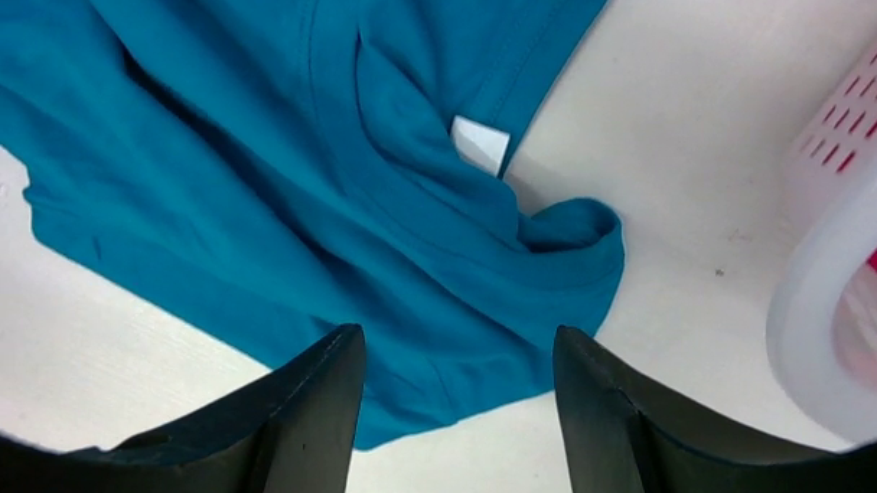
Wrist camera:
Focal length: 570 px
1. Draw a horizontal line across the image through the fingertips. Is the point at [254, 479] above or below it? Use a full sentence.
In the image, the point at [254, 479] is below the fingertips.
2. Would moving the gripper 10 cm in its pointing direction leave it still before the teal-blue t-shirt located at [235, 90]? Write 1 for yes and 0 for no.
0
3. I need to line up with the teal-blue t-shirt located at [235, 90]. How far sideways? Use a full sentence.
The side offset from the fingertips to the teal-blue t-shirt located at [235, 90] works out to 7.2 cm to the left.
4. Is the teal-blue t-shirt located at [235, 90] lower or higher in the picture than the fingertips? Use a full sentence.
The teal-blue t-shirt located at [235, 90] is higher in the picture.
